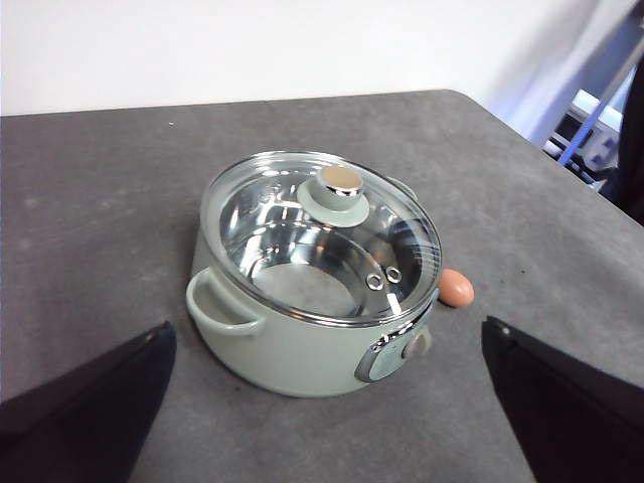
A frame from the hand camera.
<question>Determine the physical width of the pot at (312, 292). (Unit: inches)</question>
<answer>9.0 in</answer>
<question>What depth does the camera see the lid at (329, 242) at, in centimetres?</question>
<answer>56.0 cm</answer>
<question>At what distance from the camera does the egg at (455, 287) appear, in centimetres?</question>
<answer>58.6 cm</answer>
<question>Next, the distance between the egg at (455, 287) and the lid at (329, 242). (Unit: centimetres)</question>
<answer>17.3 cm</answer>
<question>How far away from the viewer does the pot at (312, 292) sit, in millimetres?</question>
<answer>541 mm</answer>
